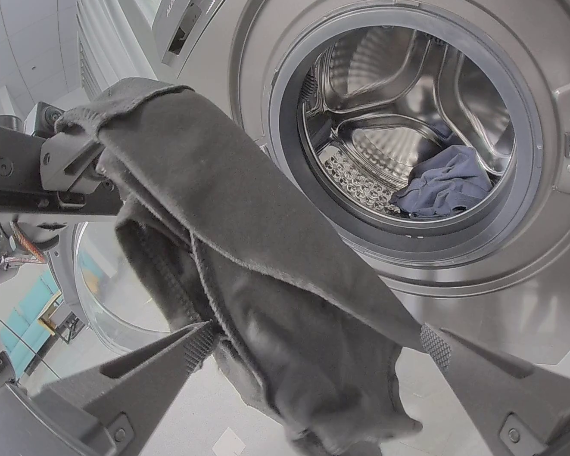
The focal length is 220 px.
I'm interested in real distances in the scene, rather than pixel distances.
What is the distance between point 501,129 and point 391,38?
0.955 ft

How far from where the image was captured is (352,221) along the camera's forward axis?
37.0cm

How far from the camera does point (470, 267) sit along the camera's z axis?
23.0 centimetres

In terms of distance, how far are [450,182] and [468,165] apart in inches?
1.77

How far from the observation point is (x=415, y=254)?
0.955 ft

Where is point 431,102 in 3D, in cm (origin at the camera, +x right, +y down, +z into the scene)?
(28.4, -24.7, 34.2)

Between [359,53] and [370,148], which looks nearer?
[359,53]

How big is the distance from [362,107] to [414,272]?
1.266 feet

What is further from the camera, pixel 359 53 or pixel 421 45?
pixel 359 53

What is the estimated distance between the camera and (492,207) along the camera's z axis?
207mm

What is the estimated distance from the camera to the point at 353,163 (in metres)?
0.567

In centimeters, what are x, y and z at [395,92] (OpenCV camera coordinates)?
(22.4, -28.0, 37.8)

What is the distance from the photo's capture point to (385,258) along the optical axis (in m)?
0.329

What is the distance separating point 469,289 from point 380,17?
343 mm

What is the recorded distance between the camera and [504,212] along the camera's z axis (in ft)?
0.527

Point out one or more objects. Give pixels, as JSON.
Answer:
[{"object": "hanging cloth", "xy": [260, 262]}]

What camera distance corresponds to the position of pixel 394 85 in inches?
14.57
